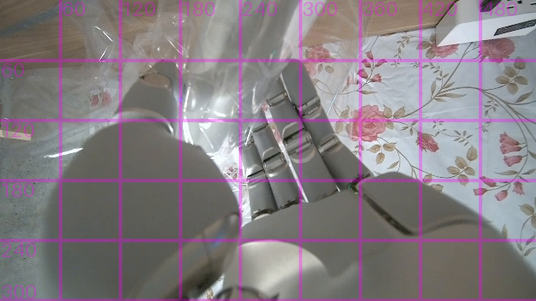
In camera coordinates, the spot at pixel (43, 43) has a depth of 21.1 in.
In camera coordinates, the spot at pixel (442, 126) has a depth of 16.1 in.
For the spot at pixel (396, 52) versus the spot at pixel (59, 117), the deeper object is the spot at pixel (59, 117).
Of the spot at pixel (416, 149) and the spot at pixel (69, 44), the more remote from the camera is the spot at pixel (69, 44).
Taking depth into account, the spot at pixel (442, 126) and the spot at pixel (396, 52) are 7.2 in apart.
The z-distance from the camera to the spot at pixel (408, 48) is 17.5 in.
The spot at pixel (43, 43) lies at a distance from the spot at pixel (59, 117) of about 13.4 in.
